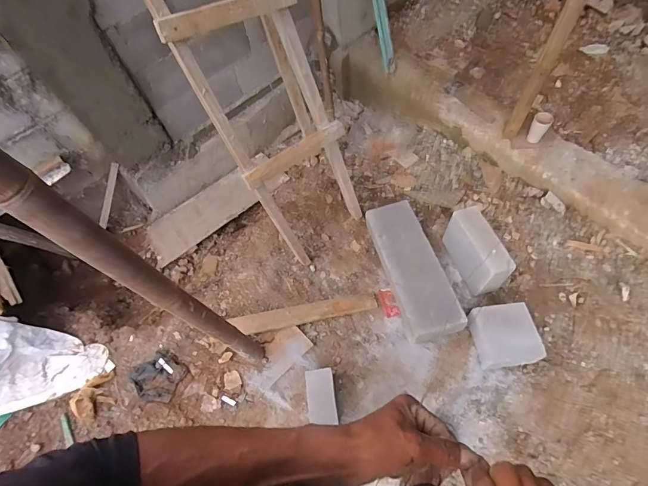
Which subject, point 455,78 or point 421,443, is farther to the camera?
point 455,78

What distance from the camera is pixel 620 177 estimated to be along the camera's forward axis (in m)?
1.642

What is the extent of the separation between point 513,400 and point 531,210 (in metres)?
0.891

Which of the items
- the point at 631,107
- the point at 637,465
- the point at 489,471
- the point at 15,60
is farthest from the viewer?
the point at 631,107

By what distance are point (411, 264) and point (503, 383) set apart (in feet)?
1.795

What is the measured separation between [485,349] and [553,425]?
0.317 metres

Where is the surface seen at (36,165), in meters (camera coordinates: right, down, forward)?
(-1.388, -0.373, 1.781)

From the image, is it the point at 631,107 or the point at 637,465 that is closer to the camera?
the point at 637,465

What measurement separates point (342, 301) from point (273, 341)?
322 millimetres

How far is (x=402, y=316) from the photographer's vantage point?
1.454 m

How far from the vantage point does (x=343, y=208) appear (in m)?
1.874

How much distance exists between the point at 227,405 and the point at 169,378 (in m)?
0.260

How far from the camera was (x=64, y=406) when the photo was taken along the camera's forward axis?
1430 millimetres

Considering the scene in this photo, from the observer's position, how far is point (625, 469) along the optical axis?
120.1cm

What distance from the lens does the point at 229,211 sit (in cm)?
206.0

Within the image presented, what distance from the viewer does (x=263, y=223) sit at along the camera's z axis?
6.067 feet

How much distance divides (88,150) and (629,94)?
2.903m

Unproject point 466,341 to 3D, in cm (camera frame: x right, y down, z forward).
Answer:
(55.2, 38.0, 142.7)

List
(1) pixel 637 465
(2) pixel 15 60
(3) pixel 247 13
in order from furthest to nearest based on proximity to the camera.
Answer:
1. (2) pixel 15 60
2. (1) pixel 637 465
3. (3) pixel 247 13

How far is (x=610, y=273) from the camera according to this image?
5.029 ft

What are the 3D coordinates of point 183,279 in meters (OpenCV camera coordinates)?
(-0.741, 0.190, 1.937)

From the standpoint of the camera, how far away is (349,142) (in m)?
2.289
